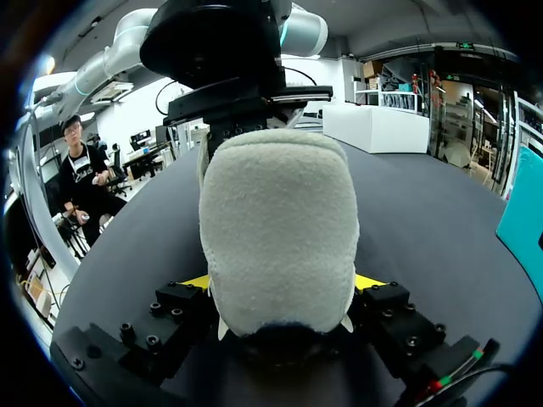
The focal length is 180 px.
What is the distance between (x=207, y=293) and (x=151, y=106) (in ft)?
18.867

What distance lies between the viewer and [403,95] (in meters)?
2.298

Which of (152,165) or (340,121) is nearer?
(340,121)

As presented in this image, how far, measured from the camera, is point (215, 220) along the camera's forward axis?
60 millimetres

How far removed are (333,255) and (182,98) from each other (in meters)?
0.144

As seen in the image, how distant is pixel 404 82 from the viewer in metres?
2.096

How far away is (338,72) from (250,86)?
533.1cm

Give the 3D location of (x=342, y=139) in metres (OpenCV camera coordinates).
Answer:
(0.222, -0.261, 0.610)

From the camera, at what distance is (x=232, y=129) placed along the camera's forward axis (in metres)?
0.112

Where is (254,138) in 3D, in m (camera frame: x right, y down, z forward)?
(-0.010, -0.025, 0.061)

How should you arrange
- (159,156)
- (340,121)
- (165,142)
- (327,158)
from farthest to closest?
(159,156), (165,142), (340,121), (327,158)

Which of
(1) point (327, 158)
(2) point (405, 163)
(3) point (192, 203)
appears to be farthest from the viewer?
(2) point (405, 163)

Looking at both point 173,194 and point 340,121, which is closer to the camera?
point 173,194

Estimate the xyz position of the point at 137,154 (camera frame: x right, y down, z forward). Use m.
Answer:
(-1.569, -0.580, 1.365)

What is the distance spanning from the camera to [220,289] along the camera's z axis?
62mm

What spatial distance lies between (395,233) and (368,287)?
0.127 metres

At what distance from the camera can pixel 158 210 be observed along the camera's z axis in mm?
271

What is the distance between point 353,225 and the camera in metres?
0.063

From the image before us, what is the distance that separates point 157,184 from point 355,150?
0.591m

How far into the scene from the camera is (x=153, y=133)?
380.9 cm

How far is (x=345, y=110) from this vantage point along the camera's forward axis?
0.526 metres

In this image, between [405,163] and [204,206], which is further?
[405,163]

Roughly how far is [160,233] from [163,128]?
231.5 cm
